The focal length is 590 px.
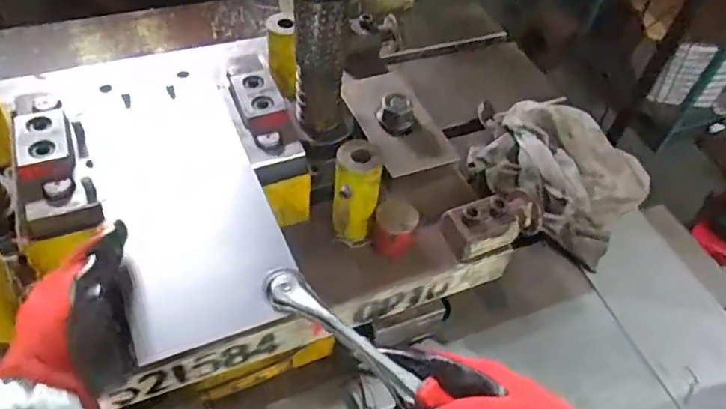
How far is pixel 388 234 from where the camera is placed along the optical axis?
0.53 m

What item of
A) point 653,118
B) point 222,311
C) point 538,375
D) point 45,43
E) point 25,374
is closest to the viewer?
point 25,374

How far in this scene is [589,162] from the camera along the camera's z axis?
0.80 meters

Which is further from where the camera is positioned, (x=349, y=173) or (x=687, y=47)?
(x=687, y=47)

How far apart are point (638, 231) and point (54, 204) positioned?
0.67m

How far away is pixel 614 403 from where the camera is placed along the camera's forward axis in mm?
629

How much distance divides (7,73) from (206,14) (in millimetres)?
448

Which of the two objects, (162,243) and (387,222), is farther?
(387,222)

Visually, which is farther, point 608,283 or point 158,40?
point 158,40

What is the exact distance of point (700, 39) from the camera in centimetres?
195.1

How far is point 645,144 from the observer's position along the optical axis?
256.8cm

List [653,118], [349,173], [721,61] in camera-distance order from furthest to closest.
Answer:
[653,118] > [721,61] > [349,173]

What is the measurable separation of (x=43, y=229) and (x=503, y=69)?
32.66 inches

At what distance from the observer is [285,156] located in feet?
1.66

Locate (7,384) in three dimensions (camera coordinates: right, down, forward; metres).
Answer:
(-0.197, 0.100, 0.329)

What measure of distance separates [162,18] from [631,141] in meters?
2.05

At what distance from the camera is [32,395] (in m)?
0.32

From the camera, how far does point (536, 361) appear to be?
65.8 cm

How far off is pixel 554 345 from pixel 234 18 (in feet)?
3.51

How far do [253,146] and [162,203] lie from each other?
0.09m

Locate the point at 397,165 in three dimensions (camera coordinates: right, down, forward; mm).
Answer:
(36, -41, 620)

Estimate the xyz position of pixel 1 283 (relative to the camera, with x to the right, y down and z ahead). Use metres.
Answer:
(-0.262, 0.057, 0.429)

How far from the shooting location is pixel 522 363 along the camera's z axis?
658 millimetres
